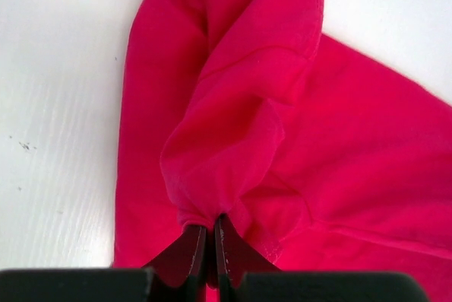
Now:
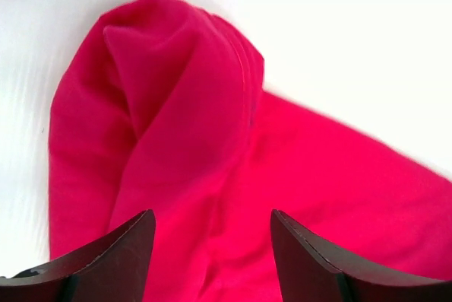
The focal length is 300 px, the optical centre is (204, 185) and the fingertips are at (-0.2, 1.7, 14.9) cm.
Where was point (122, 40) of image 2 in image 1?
out of view
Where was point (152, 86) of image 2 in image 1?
[233, 1]
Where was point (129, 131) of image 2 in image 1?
[202, 49]
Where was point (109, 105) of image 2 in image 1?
[188, 24]
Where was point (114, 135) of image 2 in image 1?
[189, 54]
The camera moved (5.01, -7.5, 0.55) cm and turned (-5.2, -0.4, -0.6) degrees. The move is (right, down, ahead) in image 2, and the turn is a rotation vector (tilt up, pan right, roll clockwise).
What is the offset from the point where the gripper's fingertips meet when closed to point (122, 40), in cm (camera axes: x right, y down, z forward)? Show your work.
In image 1: out of view, so can't triangulate
Depth by eye: about 15.7 cm
Right of the camera = (x - centre x) * depth / focal length = (122 - 204) * 15.7 / 300 = -4.3 cm
Down from the camera = (y - centre y) * depth / focal length = (40 - 185) * 15.7 / 300 = -7.6 cm
Offset = (right, down, depth) - fingertips = (-4.3, -7.6, 15.7) - (-0.2, 1.7, 14.9) = (-4.1, -9.3, 0.8) cm
Between the fingers? no
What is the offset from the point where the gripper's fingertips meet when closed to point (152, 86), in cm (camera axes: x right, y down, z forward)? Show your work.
In image 1: (233, 1)
Lens distortion: small
Corrected for the turn = (233, 1) rotated by (5.2, 0.4, 0.6) degrees = (239, -39)
Disparity in y = -39 - 86 = -125 px
Pixels from centre = -39 - 185 = -224 px
Depth = (focal length * move down - pixels from centre * move ahead) / disparity = (300 * (-7.5) - (-224) * 0.55) / (-125) = (-2250 - (-123.2)) / (-125) = -2126.8 / (-125) = 17.0 cm
Right of the camera = (x - centre x) * depth / focal length = (152 - 204) * 17.0 / 300 = -2.9 cm
Down from the camera = (y - centre y) * depth / focal length = (86 - 185) * 17.0 / 300 = -5.6 cm
Offset = (right, down, depth) - fingertips = (-2.9, -5.6, 17.0) - (-0.2, 1.7, 14.9) = (-2.7, -7.3, 2.1) cm
Between the fingers? no
